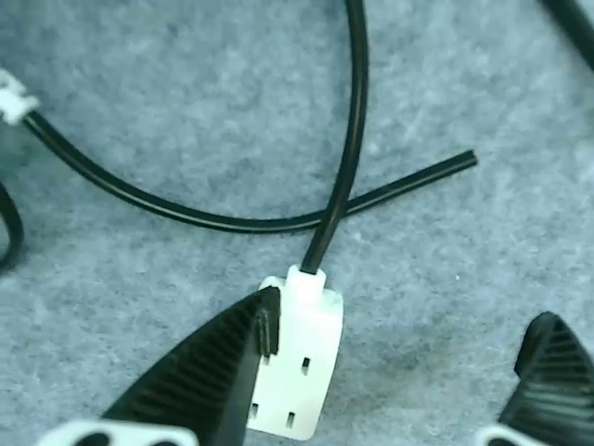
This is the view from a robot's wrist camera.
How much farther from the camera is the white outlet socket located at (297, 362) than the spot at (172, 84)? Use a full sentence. Relative to the camera, the white outlet socket located at (297, 362) is deeper than the spot at (172, 84) by 1.0 inches.
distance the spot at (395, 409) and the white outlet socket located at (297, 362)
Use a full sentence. Measured point to point, the spot at (395, 409) and the white outlet socket located at (297, 362) are 2.1 inches apart.
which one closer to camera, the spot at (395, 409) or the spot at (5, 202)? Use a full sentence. In the depth comparison of the spot at (395, 409) and the spot at (5, 202), the closer one is the spot at (5, 202).
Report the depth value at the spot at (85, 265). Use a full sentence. The estimated depth of the spot at (85, 265) from the camera is 5.2 inches.
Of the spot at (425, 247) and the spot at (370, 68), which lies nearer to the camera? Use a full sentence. For the spot at (425, 247) versus the spot at (370, 68), closer to the camera is the spot at (370, 68).
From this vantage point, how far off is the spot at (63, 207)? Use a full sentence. The spot at (63, 207) sits 4.9 inches from the camera.
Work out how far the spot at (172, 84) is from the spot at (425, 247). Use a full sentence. A straight line from the spot at (172, 84) to the spot at (425, 247) would be 3.4 inches long.
